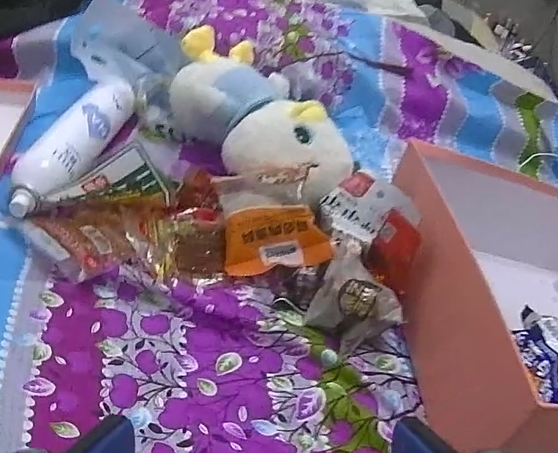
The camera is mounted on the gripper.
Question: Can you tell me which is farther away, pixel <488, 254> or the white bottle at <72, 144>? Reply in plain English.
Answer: Pixel <488, 254> is more distant.

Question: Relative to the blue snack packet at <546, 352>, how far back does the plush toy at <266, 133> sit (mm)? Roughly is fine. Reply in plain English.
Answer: 71 mm, approximately.

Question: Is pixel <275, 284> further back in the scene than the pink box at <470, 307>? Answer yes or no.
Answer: yes

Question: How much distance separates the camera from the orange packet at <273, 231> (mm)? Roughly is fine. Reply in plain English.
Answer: The depth is 490 mm.

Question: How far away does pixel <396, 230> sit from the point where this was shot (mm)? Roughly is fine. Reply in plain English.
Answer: I'd say 479 mm.

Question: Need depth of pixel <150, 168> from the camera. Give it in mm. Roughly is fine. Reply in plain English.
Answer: Estimated at 454 mm.

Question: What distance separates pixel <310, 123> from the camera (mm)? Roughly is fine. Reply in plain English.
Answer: 544 mm, roughly.

